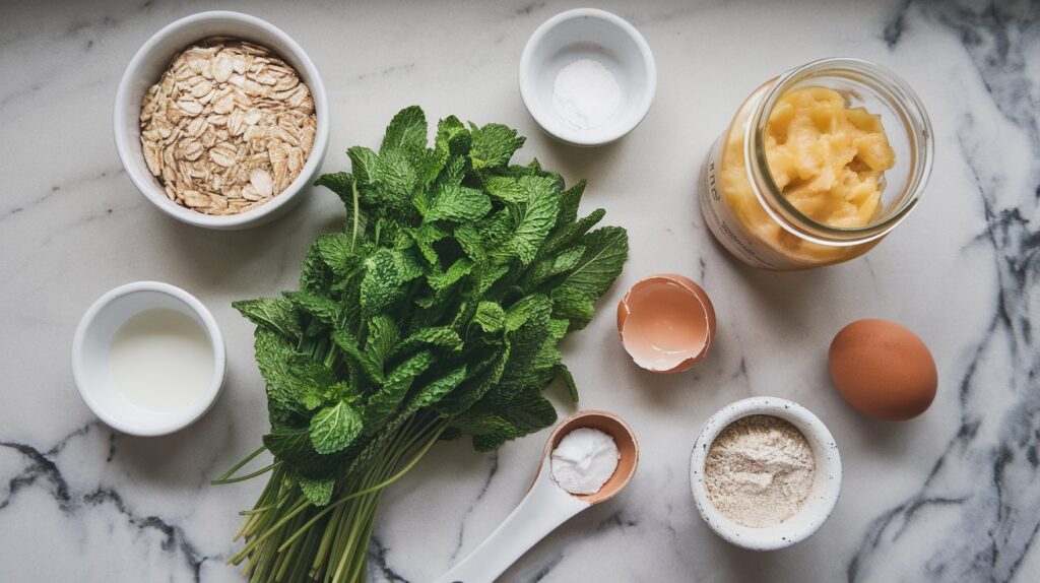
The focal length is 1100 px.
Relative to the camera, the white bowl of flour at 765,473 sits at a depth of 53.8 centimeters.
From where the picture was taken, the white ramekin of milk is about 55.3 centimeters away.
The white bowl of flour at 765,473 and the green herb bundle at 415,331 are 18.5 centimeters apart.
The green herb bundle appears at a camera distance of 50.4 centimeters.
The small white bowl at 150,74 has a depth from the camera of 54.0 centimeters.
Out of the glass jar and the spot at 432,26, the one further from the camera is the spot at 432,26.
